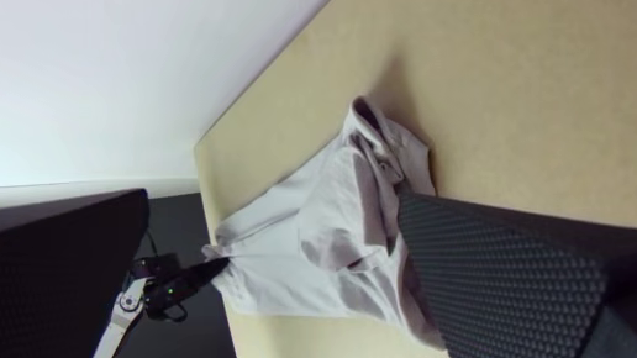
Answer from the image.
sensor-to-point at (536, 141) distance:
27 cm.
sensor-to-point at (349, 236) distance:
47 cm.
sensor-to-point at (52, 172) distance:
103 cm.
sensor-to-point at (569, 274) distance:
5 cm.
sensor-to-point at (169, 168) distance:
126 cm.
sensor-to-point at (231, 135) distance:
77 cm.
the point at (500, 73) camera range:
28 cm.
